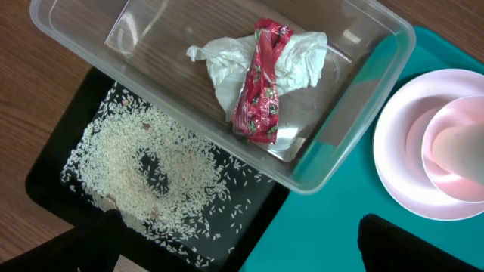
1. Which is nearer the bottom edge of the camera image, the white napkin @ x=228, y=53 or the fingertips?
The fingertips are closer to the bottom edge than the white napkin @ x=228, y=53.
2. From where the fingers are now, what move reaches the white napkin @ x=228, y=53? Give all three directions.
Roughly 1.6 cm left, 3.8 cm up and 20.1 cm forward.
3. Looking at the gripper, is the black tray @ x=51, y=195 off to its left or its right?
Confirmed: left.
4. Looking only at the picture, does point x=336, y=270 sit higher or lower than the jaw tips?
Point x=336, y=270 is lower in the picture.
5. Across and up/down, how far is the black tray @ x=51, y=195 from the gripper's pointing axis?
To center the black tray @ x=51, y=195 on the tool axis, the gripper moves 24.3 cm left and 12.9 cm down.
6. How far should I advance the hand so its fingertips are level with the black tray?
17.2 cm forward.
